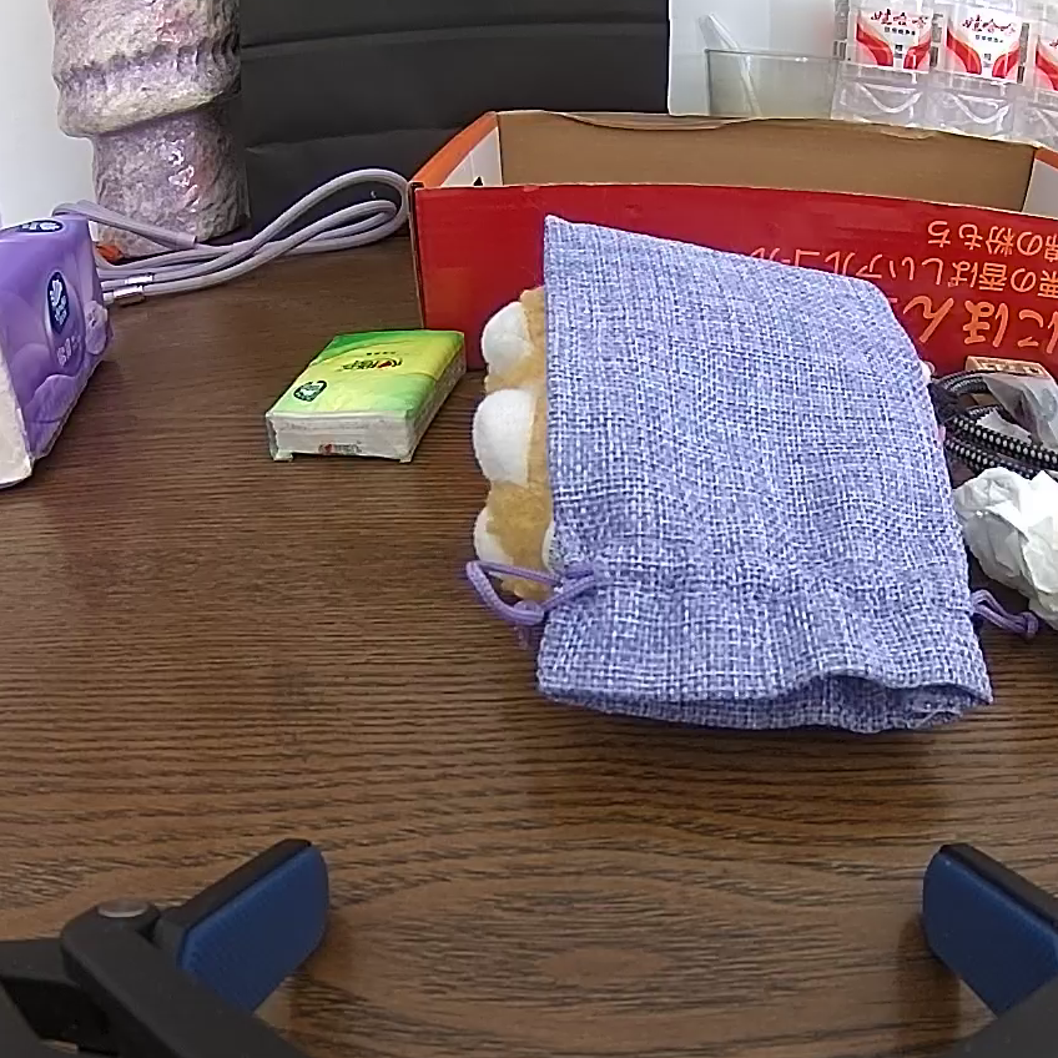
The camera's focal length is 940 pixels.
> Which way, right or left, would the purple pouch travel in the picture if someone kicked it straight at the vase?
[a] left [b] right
[a] left
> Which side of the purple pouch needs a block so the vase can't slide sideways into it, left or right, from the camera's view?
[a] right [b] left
[b] left
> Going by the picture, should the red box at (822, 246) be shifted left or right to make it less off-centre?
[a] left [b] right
[a] left
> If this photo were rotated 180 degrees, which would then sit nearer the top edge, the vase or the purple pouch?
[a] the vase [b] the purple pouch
[b] the purple pouch
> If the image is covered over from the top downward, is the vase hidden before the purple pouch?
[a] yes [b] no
[a] yes
